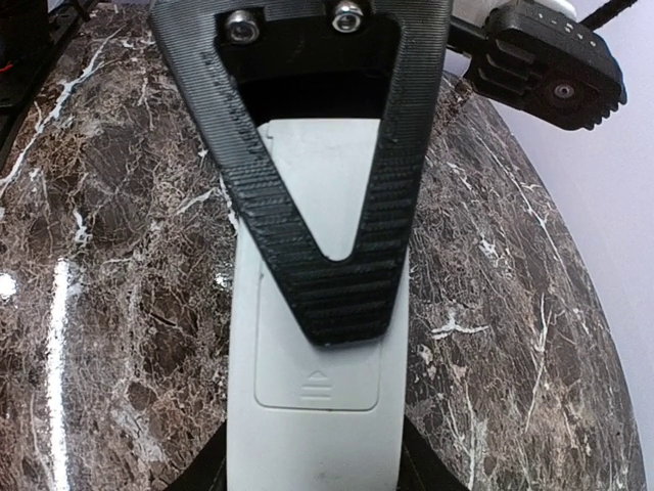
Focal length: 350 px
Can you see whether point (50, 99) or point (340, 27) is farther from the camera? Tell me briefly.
Of point (50, 99) and point (340, 27), the one farther from the camera is point (50, 99).
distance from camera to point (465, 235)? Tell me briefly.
The z-distance from the camera to point (465, 235) is 34.2 cm.
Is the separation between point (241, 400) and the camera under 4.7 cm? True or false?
false
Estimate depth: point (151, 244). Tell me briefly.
The camera is separated from point (151, 244) by 21.8 cm.
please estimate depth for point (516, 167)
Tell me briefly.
Point (516, 167) appears at a camera distance of 48.4 cm.
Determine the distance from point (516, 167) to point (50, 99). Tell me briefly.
Straight-line distance, point (516, 167) to point (50, 99): 61.5 cm.
